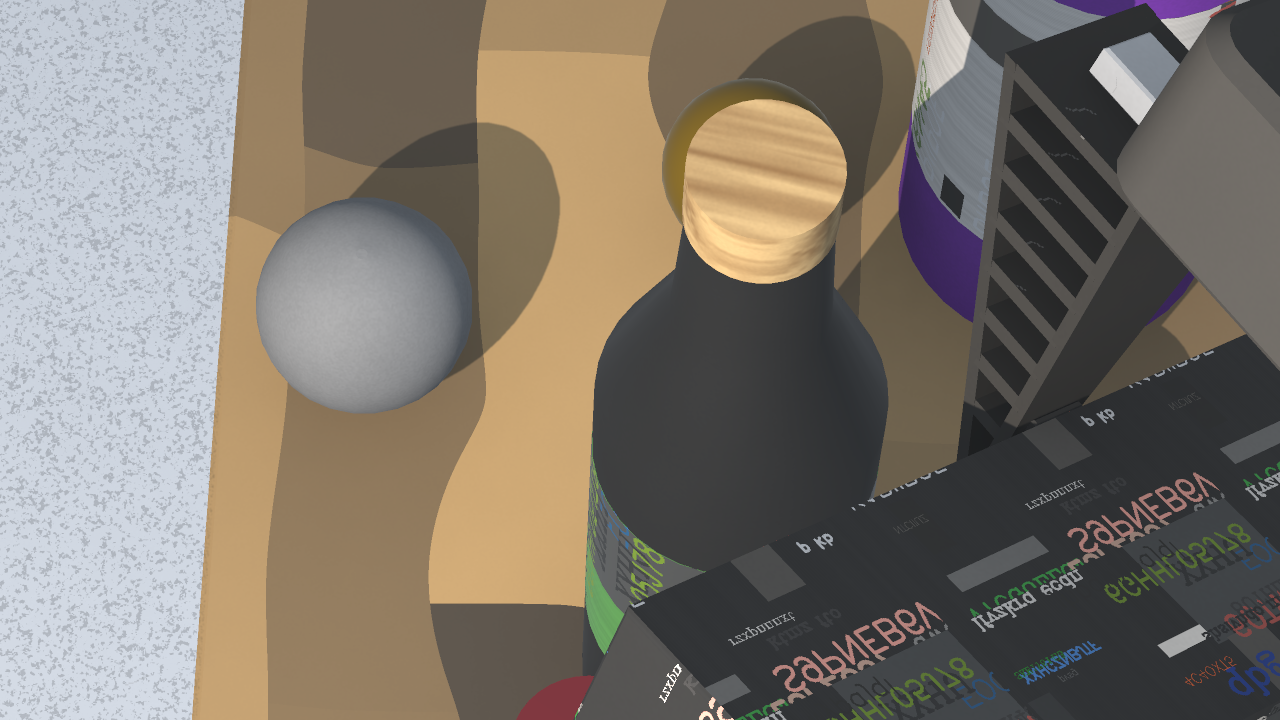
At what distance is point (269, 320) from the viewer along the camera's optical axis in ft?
3.449

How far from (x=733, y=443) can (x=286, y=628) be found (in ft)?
0.618

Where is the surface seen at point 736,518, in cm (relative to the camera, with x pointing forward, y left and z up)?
(91.5, -1.9, -3.2)

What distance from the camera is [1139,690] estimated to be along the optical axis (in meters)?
0.702

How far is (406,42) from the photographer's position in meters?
1.127

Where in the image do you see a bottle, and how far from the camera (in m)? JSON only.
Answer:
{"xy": [732, 373], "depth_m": 0.888}

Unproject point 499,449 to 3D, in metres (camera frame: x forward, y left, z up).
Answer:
(1.077, 0.033, -0.021)

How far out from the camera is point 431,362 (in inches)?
41.37

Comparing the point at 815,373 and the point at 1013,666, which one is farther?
the point at 815,373

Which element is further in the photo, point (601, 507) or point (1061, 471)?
point (601, 507)

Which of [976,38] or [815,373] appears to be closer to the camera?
[815,373]

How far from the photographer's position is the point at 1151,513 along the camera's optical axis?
0.734 metres

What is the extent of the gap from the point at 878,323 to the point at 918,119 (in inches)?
2.30

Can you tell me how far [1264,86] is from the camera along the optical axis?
659 mm

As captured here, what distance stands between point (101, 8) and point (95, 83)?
0.121ft

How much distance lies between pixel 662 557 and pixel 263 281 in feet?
0.521

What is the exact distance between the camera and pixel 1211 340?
1.096 meters

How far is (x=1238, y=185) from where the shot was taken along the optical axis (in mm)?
665
